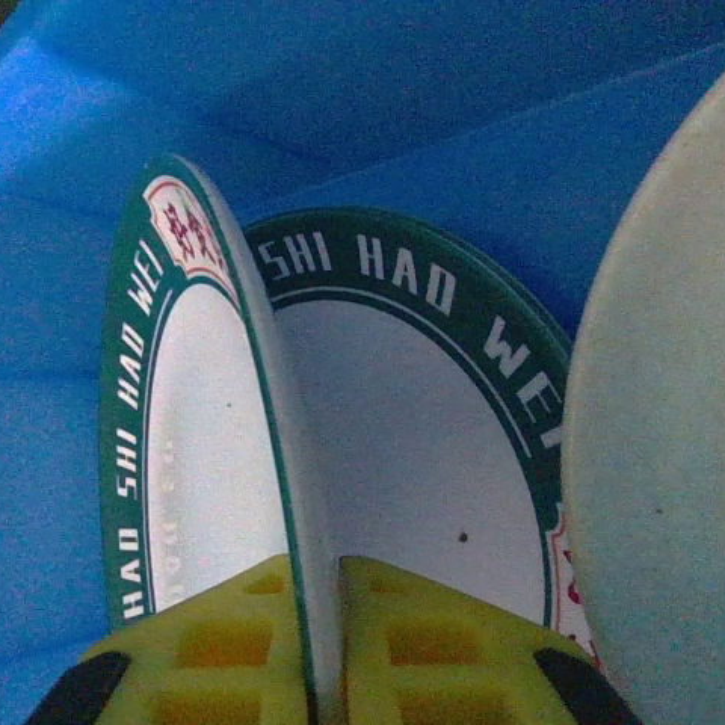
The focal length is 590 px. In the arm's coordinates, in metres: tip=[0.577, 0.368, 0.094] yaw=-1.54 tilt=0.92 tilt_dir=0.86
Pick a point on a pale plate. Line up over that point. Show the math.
Pale plate: at (697, 378)
Going straight down, the gripper lands at: (502, 539)
Offset right in the image ≈ 0.046 m
Offset up in the image ≈ 0.032 m
Image right, in the arm's axes = (cos(yaw), sin(yaw)) = (cos(-1.54), sin(-1.54)) = (0.031, -1.000)
Image up, in the arm's axes = (-sin(yaw), cos(yaw)) = (1.000, 0.031)
Move = offset right * image right + offset up * image up = 0.046 * (0.031, -1.000) + 0.032 * (1.000, 0.031) = (0.033, -0.045) m
New position = tip + move = (0.577, 0.368) + (0.033, -0.045) = (0.610, 0.323) m
Length of the move = sqrt(0.033^2 + (-0.045)^2) = 0.056 m
Lined up to begin with (within 0.02 m)? 0.056 >= 0.02, so no
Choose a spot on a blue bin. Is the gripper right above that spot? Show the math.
Blue bin: at (2, 302)
Going straight down, the gripper lands at: (502, 539)
Offset right in the image ≈ -0.139 m
Offset up in the image ≈ 0.067 m
Image right, in the arm's axes = (cos(yaw), sin(yaw)) = (cos(-1.54), sin(-1.54)) = (0.031, -1.000)
Image up, in the arm's axes = (-sin(yaw), cos(yaw)) = (1.000, 0.031)
Move = offset right * image right + offset up * image up = -0.139 * (0.031, -1.000) + 0.067 * (1.000, 0.031) = (0.063, 0.141) m
New position = tip + move = (0.577, 0.368) + (0.063, 0.141) = (0.640, 0.509) m
Length of the move = sqrt(0.063^2 + 0.141^2) = 0.154 m
Lined up (within 0.02 m)? 0.154 >= 0.02, so no
